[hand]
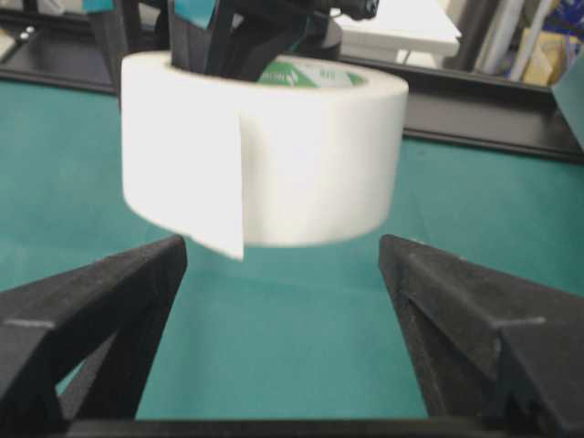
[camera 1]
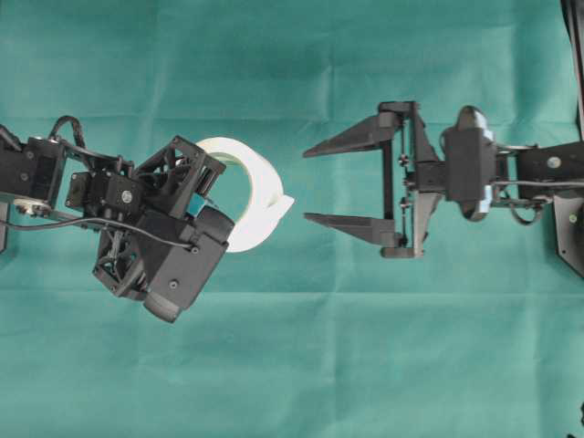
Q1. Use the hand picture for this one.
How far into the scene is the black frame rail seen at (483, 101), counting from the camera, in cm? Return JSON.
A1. {"estimate_cm": 77.4}

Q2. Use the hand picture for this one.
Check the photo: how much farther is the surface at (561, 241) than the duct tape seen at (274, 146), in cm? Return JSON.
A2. {"estimate_cm": 38.5}

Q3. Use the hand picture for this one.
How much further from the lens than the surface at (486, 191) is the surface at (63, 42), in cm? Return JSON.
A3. {"estimate_cm": 14.0}

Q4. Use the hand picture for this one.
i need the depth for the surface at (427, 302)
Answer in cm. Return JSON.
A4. {"estimate_cm": 11.8}

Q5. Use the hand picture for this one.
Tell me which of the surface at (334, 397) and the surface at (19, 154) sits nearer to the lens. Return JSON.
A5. {"estimate": "surface at (334, 397)"}

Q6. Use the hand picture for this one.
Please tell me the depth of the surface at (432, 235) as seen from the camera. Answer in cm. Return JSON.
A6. {"estimate_cm": 53.4}

